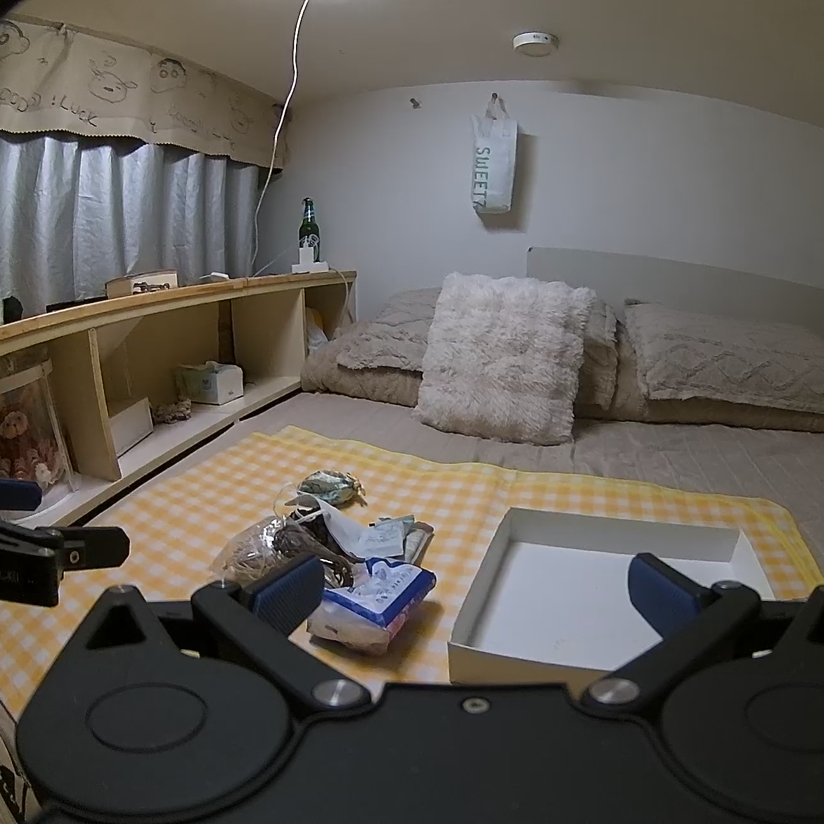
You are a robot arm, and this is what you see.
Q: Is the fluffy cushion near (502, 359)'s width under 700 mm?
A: yes
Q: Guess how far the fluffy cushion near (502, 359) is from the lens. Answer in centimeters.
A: 97.5 cm
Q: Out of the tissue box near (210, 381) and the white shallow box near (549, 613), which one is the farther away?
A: the tissue box
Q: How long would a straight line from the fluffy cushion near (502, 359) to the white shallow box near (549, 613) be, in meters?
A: 0.611 m
